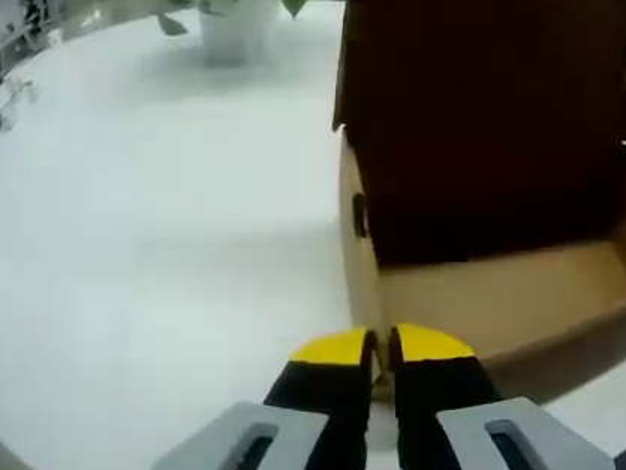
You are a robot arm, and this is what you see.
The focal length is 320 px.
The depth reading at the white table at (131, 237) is 258mm.
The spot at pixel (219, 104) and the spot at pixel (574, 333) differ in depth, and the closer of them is the spot at pixel (574, 333).
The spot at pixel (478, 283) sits 202mm from the camera.
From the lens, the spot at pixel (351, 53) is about 164mm away.
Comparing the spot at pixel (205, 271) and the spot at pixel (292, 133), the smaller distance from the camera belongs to the spot at pixel (205, 271).
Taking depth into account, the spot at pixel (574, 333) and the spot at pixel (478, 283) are 96mm apart.
